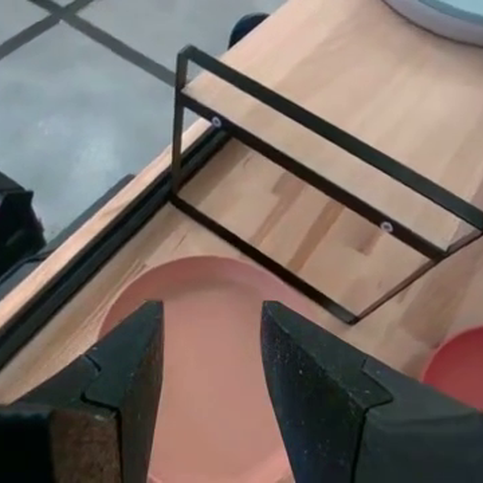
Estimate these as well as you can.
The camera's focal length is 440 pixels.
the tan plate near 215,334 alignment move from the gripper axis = right: 2 cm and down: 14 cm
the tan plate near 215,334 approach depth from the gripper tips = 23 cm
